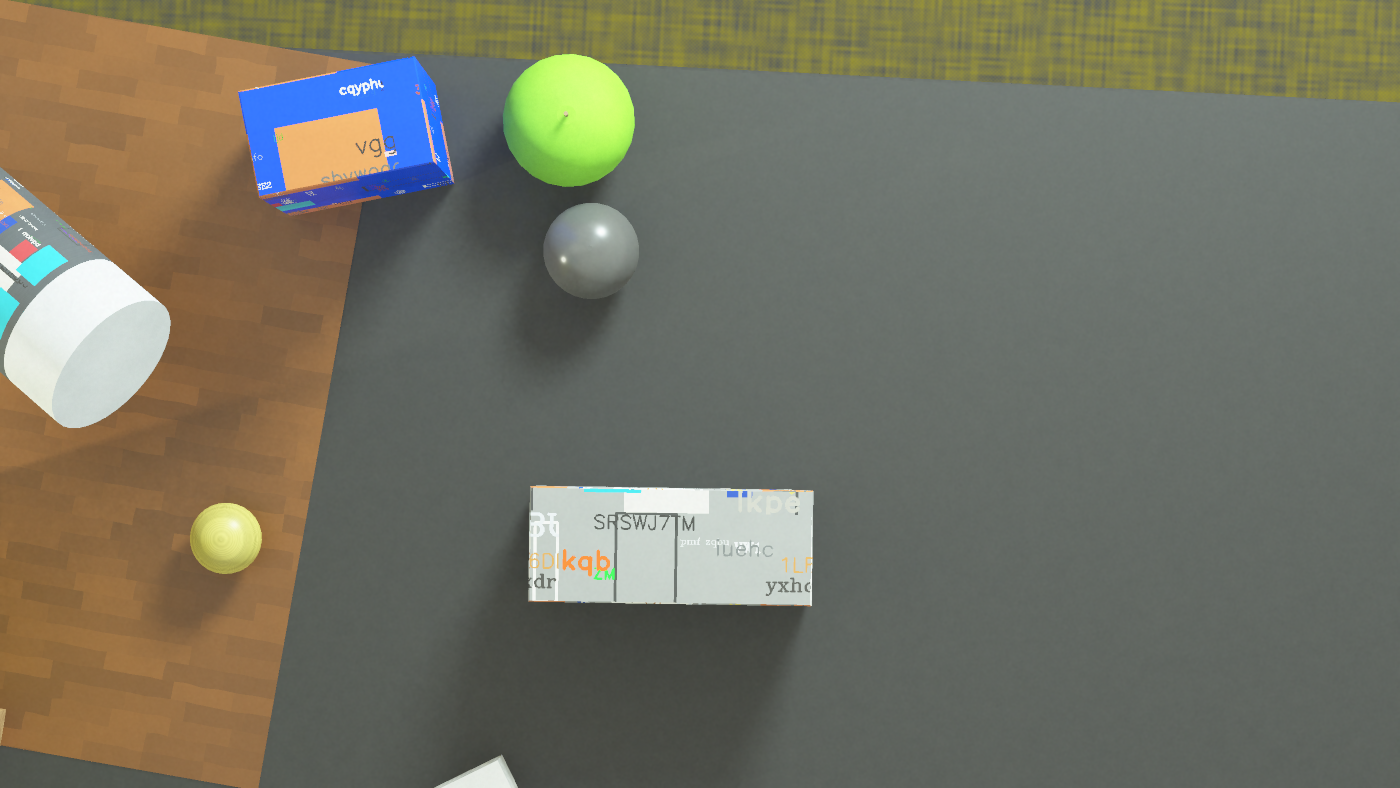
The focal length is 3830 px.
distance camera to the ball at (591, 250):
2.27 metres.
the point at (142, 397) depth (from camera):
2.33 metres.
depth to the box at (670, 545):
2.23 metres.
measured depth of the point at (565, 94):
2.26 metres.
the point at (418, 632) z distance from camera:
2.32 metres.
